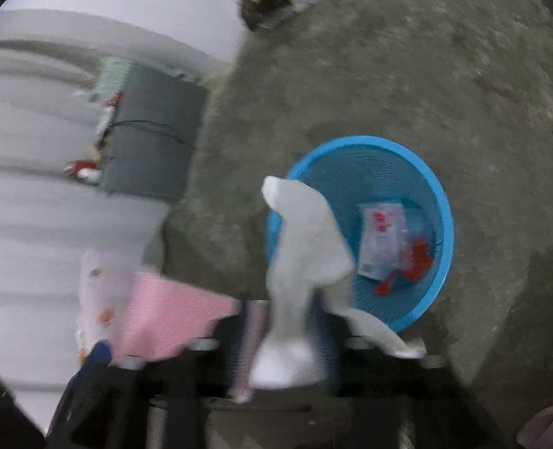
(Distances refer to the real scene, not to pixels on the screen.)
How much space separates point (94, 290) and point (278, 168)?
57.3cm

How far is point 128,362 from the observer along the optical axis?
62 millimetres

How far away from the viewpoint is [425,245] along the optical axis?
1.060 feet

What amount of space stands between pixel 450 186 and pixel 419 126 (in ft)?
0.452

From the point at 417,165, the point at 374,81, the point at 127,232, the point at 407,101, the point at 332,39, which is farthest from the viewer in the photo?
the point at 127,232

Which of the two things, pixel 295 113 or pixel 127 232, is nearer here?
pixel 295 113

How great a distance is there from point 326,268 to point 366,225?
11.97 inches

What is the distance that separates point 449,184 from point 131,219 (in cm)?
121.2

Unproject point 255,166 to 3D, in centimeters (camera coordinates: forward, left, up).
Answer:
(72.0, 6.4, 17.5)

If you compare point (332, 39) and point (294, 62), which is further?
point (294, 62)

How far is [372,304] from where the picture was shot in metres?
0.341

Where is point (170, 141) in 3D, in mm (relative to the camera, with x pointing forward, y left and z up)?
(935, 455, 364)

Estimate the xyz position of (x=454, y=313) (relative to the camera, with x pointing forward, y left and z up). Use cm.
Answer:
(31.6, -31.0, -14.8)

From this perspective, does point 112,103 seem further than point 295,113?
Yes

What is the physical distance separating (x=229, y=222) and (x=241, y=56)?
757mm

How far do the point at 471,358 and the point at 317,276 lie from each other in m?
0.409

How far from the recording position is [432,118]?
0.372 meters

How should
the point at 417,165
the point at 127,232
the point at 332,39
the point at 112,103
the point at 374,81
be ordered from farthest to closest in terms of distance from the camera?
1. the point at 127,232
2. the point at 112,103
3. the point at 332,39
4. the point at 374,81
5. the point at 417,165

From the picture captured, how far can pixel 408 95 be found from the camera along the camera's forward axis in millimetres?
407

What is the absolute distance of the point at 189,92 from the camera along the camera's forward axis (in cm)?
94.4

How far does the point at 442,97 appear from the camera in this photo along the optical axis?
0.354 metres

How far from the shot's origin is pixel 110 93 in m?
0.750

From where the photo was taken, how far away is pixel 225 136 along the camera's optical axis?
0.861 metres
